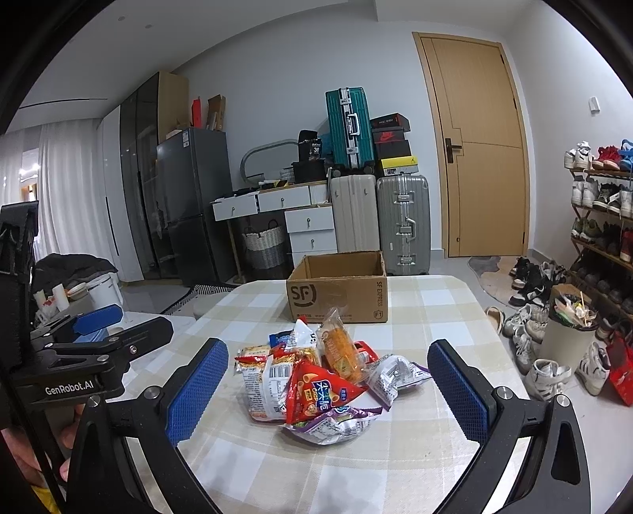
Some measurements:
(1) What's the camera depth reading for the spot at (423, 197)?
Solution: 5.3 feet.
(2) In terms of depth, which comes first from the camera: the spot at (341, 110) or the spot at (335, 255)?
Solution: The spot at (335, 255).
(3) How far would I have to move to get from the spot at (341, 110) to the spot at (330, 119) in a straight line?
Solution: 0.4 feet.
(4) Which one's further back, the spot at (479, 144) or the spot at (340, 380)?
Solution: The spot at (479, 144).
